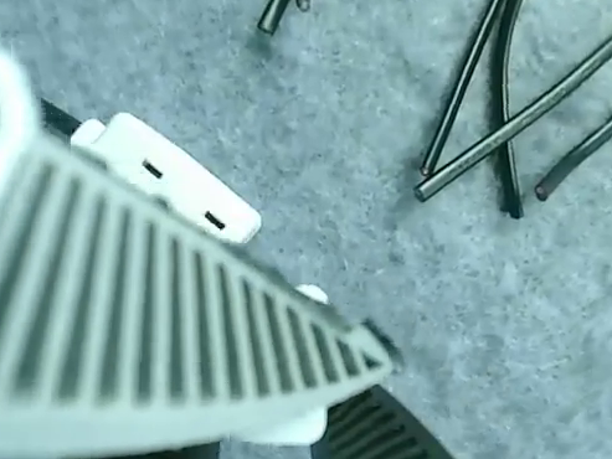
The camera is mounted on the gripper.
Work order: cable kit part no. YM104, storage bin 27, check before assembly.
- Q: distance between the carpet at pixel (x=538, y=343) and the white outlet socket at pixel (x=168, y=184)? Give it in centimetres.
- 12.1 centimetres.
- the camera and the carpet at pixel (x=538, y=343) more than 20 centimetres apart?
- Nope.
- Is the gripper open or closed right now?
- I can't tell for sure, because the ribbed finger in front hides the gap between the jaws.
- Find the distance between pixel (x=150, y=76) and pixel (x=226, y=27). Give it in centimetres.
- 2.7 centimetres.
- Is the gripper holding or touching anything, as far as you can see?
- can't tell, the finger blocks the view
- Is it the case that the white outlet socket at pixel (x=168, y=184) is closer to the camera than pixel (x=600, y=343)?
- Yep.
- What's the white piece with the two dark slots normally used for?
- plugging in electrical devices
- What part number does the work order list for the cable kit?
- The cable kit is listed as part number YM104.
